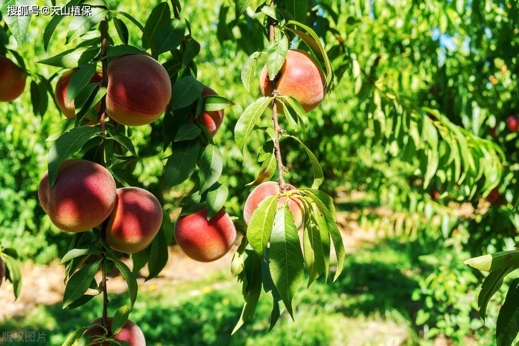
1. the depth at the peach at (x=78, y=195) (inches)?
About 28.8 in.
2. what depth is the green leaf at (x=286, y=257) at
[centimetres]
About 68.2 cm.
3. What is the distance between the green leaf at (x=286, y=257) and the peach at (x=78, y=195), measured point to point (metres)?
About 0.227 m.
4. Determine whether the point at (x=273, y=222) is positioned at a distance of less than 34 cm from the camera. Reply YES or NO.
NO.
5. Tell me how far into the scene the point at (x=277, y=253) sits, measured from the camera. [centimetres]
About 68.4 cm.
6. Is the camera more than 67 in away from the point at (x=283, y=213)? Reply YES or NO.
NO.
